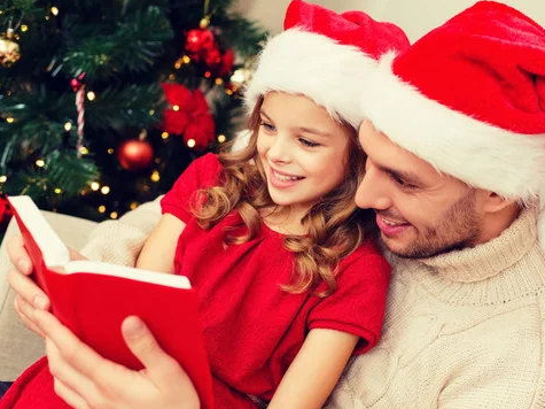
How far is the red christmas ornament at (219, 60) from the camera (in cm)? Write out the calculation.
Opposite edges: (204, 61), (234, 61)
Real span ≈ 9.2 cm
Span in the image = 234 - 204 = 30 px
Focal length ≈ 600 px
Depth = focal length × real span / span in the image = 600 × 9.2 / 30 = 184.0 cm
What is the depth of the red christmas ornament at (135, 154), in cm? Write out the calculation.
Opposite edges: (117, 154), (153, 154)
Real span ≈ 11.1 cm
Span in the image = 153 - 117 = 36 px
Depth = focal length × real span / span in the image = 600 × 11.1 / 36 = 185.0 cm
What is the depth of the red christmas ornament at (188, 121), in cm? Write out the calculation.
Opposite edges: (198, 88), (198, 151)
Real span ≈ 19.3 cm
Span in the image = 151 - 88 = 63 px
Depth = focal length × real span / span in the image = 600 × 19.3 / 63 = 183.8 cm
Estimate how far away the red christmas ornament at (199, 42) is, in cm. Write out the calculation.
Opposite edges: (199, 28), (199, 60)
Real span ≈ 9.6 cm
Span in the image = 60 - 28 = 32 px
Depth = focal length × real span / span in the image = 600 × 9.6 / 32 = 180.0 cm
